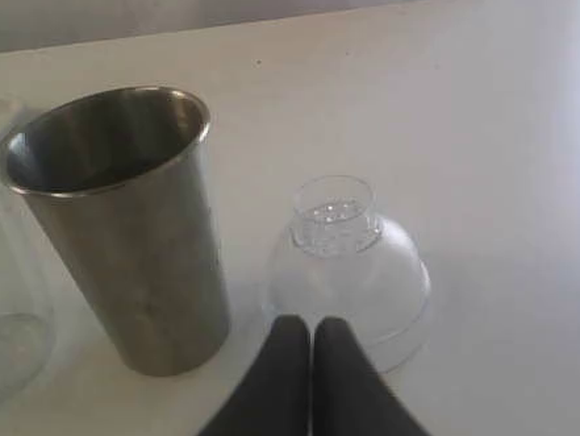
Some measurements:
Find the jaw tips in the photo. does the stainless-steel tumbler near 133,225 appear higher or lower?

higher

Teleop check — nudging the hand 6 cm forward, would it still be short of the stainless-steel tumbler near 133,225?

yes

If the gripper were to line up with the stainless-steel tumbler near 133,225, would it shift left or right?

left

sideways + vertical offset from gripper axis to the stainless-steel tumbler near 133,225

left 6.8 cm, down 2.5 cm

